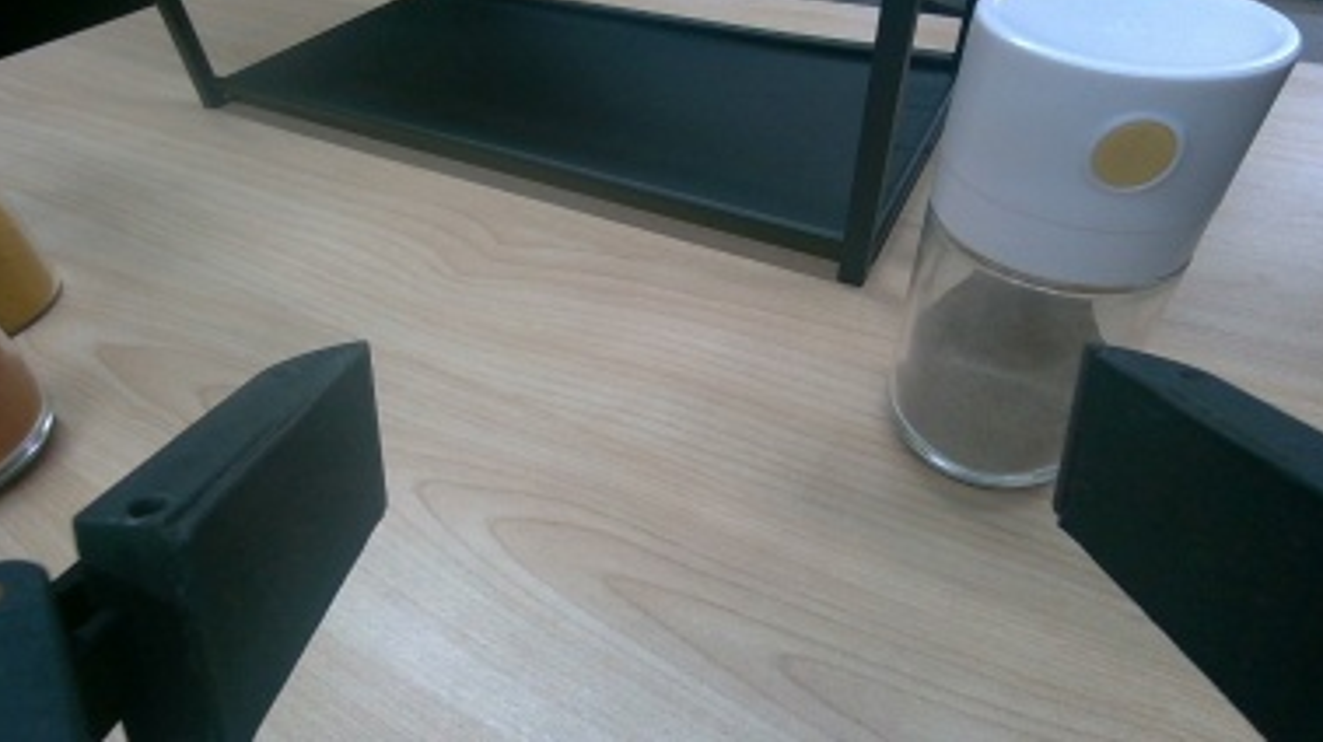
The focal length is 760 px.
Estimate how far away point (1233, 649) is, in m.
0.07
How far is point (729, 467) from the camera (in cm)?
21.3
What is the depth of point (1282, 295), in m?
0.27
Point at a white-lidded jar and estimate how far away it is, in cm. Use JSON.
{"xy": [1128, 64], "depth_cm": 12.5}
